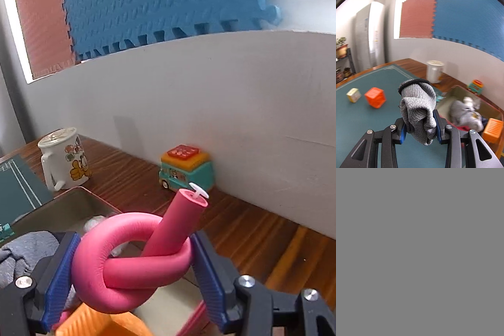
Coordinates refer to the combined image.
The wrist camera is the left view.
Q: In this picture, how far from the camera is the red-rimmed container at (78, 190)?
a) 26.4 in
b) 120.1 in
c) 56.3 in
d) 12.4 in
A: d
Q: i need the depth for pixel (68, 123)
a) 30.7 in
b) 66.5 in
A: a
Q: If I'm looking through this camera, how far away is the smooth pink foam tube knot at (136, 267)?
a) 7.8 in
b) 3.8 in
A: b
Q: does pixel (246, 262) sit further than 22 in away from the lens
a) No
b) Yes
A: a
